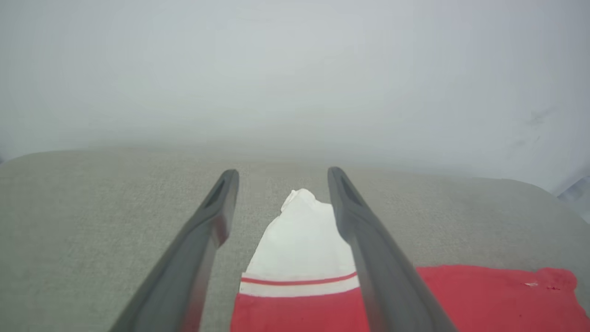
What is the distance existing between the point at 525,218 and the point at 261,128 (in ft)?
1.797

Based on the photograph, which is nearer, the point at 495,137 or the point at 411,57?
the point at 411,57

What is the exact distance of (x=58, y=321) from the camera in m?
0.175

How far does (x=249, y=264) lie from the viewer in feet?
0.798

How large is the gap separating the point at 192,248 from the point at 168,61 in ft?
1.476

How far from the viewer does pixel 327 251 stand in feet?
0.889

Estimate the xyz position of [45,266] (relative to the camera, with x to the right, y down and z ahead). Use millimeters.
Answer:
(-241, 106, 204)

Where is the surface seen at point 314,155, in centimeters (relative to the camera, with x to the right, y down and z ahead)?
(5.4, -0.8, 58.6)

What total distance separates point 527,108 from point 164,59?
858mm

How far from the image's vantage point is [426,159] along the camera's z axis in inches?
25.14

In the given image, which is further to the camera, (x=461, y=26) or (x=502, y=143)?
(x=502, y=143)

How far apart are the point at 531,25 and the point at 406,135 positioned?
0.325m

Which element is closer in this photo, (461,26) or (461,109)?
(461,26)

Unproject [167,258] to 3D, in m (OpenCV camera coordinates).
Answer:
(-0.035, 0.028, 0.063)

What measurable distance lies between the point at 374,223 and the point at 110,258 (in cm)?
27.1

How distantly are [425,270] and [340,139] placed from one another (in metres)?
0.349

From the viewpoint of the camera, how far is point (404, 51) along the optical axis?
43.9 cm

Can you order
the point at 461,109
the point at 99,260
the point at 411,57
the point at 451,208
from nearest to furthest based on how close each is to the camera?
the point at 99,260 → the point at 451,208 → the point at 411,57 → the point at 461,109

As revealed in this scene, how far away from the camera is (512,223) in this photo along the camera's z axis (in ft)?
1.230

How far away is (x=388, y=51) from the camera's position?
0.437m

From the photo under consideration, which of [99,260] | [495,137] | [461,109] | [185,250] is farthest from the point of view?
[495,137]

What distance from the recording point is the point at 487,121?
1.876ft

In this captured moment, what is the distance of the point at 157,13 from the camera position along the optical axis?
0.363 m
